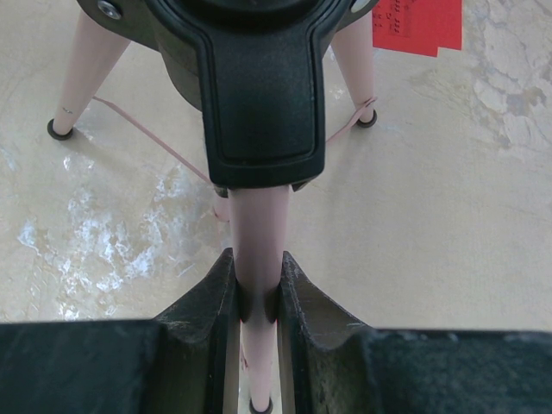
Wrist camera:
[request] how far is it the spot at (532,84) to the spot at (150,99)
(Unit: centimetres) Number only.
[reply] 39.8
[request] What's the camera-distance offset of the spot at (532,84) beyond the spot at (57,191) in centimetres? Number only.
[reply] 8.6
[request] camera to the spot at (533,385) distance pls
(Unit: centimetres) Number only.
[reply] 3.2
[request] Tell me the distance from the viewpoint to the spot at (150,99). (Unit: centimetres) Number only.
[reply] 34.7
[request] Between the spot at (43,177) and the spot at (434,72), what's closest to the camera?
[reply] spot at (43,177)
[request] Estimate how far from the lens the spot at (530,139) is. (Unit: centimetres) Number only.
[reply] 39.8
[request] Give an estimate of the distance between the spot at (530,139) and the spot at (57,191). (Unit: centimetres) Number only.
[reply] 46.8
